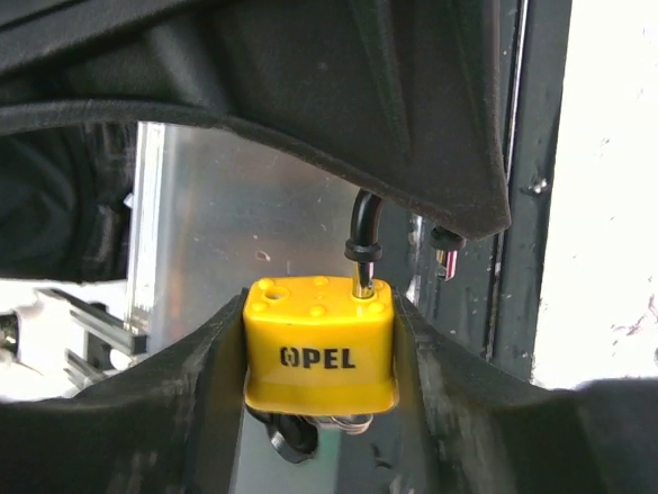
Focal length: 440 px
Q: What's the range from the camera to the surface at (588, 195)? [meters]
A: Roughly 0.279 m from the viewpoint.
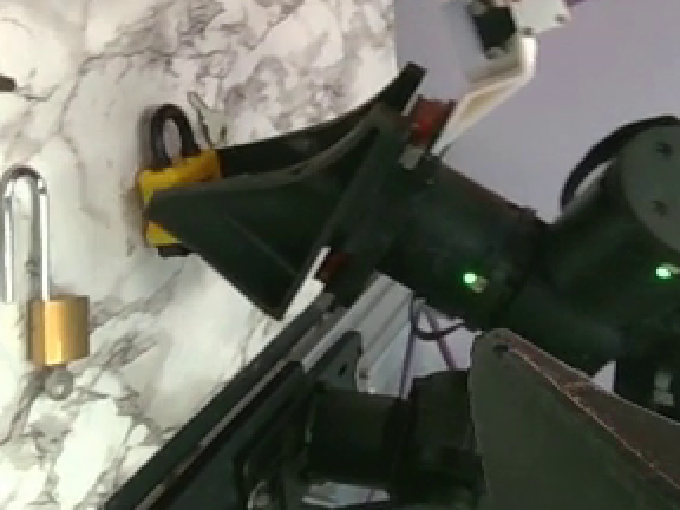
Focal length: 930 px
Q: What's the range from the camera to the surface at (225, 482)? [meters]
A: Roughly 0.534 m from the viewpoint.
